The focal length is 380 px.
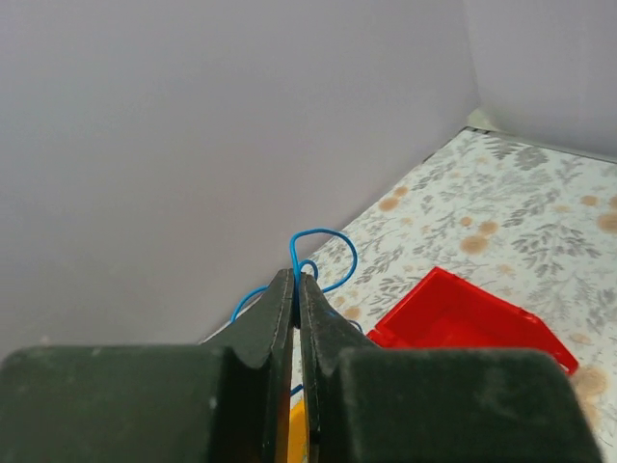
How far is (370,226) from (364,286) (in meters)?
0.147

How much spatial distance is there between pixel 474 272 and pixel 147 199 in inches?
19.65

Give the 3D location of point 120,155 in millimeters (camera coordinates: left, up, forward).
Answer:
(249, 109, 518)

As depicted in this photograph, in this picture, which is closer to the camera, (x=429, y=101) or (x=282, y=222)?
(x=282, y=222)

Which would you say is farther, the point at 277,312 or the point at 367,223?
the point at 367,223

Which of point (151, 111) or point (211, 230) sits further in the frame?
point (211, 230)

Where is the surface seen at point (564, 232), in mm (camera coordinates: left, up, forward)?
(-381, 3, 541)

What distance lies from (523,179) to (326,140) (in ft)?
1.140

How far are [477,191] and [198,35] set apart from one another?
52.3 cm

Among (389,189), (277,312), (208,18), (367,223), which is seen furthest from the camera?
(389,189)

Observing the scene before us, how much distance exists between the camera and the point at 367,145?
72.5 centimetres

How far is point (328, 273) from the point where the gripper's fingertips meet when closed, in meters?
0.554

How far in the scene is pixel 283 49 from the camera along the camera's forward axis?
1.877 ft

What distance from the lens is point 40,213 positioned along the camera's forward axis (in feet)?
1.635

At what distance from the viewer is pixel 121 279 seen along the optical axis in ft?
1.935

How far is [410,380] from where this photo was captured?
0.033 metres

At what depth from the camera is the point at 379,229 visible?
72.1cm

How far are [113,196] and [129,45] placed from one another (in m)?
0.200

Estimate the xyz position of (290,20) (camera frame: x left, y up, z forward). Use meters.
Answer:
(0.015, 0.319, 0.560)

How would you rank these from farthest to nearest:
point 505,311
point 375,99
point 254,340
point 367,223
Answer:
point 367,223
point 375,99
point 505,311
point 254,340

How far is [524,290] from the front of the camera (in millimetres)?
508

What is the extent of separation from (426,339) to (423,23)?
551 millimetres

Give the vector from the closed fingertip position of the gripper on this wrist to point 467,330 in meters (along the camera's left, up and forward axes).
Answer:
(-0.225, -0.110, 0.356)

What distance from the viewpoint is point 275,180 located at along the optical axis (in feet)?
2.149

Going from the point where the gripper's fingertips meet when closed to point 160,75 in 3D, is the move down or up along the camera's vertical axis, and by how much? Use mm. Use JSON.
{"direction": "up", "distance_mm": 232}

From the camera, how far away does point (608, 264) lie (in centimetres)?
48.2

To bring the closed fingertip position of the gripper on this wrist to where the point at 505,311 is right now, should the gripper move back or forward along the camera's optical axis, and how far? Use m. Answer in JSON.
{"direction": "forward", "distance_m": 0.275}
